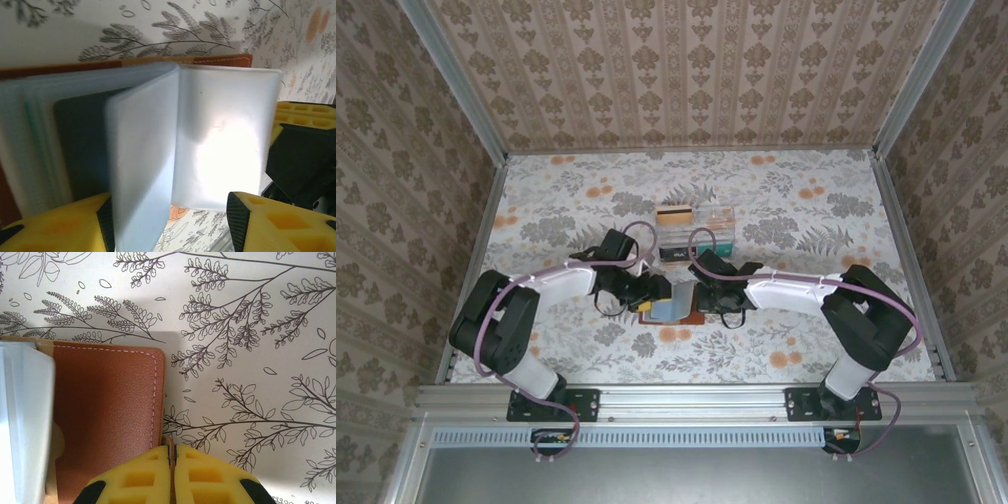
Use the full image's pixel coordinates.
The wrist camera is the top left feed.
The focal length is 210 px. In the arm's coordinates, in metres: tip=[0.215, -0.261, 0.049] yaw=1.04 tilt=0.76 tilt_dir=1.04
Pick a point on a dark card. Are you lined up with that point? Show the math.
Dark card: pixel (79, 138)
Going straight down, the gripper lands at: (157, 188)
Error right in the picture: about -0.027 m
Error up in the picture: about 0.034 m
Picture right, in the arm's axes = (cos(yaw), sin(yaw)) = (cos(1.04), sin(1.04)) = (0.506, 0.862)
Picture up, in the arm's axes = (-sin(yaw), cos(yaw)) = (-0.862, 0.506)
Move = error right * picture right + error up * picture up = -0.027 * (0.506, 0.862) + 0.034 * (-0.862, 0.506) = (-0.043, -0.006) m
New position = tip + move = (0.215, -0.261) + (-0.043, -0.006) = (0.172, -0.267) m
Distance to move = sqrt((-0.043)^2 + (-0.006)^2) = 0.043 m
Lined up (within 0.02 m)? 0.043 >= 0.02, so no
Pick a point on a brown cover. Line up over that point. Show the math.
Brown cover: pixel (220, 59)
Going straight down, the gripper lands at: (157, 188)
Error right in the picture: about 0.078 m
Error up in the picture: about 0.051 m
Picture right, in the arm's axes = (cos(yaw), sin(yaw)) = (cos(1.04), sin(1.04)) = (0.506, 0.862)
Picture up, in the arm's axes = (-sin(yaw), cos(yaw)) = (-0.862, 0.506)
Move = error right * picture right + error up * picture up = 0.078 * (0.506, 0.862) + 0.051 * (-0.862, 0.506) = (-0.004, 0.093) m
New position = tip + move = (0.215, -0.261) + (-0.004, 0.093) = (0.211, -0.168) m
Distance to move = sqrt((-0.004)^2 + 0.093^2) = 0.093 m
Lined up already (within 0.02 m)? 0.093 >= 0.02, so no
